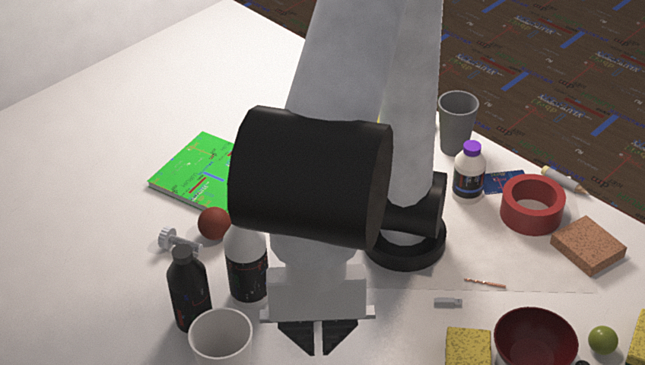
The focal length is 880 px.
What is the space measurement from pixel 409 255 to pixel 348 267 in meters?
0.60

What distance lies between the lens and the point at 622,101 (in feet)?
10.33

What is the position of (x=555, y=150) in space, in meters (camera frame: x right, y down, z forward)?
(0.785, -0.106, 2.957)

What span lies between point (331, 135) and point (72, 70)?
1.28m

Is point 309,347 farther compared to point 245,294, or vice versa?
point 245,294

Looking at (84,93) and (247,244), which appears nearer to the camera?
(247,244)

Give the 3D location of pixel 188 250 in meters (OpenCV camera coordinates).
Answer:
(-0.193, 0.098, 1.261)

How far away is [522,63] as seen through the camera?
3337mm

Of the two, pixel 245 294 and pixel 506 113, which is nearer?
pixel 245 294

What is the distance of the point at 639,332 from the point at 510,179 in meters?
0.35

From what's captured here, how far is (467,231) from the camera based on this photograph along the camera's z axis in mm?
1490

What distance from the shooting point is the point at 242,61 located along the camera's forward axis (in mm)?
1878

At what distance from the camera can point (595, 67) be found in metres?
3.31

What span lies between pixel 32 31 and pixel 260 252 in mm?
759

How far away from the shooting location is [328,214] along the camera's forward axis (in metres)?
0.69

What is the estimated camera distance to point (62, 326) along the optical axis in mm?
1359

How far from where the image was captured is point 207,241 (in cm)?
148.7
